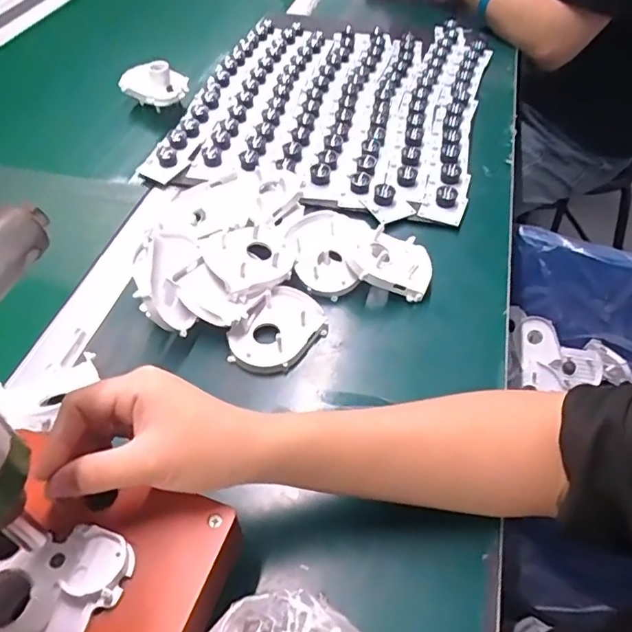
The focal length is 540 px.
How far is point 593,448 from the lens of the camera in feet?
1.00

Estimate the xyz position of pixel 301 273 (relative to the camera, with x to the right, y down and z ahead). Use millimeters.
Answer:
(-14, -39, 496)

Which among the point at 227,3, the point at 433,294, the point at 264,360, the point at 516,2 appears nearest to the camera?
the point at 264,360

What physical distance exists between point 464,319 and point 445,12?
60.8cm

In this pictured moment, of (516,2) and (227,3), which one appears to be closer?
(516,2)

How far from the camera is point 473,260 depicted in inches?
21.24

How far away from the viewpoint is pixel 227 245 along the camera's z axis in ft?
1.57

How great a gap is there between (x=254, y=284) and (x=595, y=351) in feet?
2.01

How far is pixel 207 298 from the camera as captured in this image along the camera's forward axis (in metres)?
0.45

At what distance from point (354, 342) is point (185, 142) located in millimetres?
328

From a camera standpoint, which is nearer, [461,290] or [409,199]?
[461,290]

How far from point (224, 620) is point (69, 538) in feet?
0.34

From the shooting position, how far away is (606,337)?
83.8 cm

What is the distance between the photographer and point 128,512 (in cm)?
29.4

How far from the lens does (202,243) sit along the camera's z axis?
480 mm

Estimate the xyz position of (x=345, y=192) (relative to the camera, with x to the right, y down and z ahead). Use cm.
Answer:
(3.2, -13.3, 58.2)

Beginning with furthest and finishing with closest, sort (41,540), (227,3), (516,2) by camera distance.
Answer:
(227,3) → (516,2) → (41,540)

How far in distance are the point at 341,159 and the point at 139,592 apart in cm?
47.9

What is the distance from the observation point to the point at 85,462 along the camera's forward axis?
27.1cm

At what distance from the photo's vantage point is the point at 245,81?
0.71m

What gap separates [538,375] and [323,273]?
19.25 inches

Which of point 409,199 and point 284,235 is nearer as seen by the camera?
point 284,235

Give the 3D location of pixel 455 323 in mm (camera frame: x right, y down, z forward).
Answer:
(124, 6, 482)
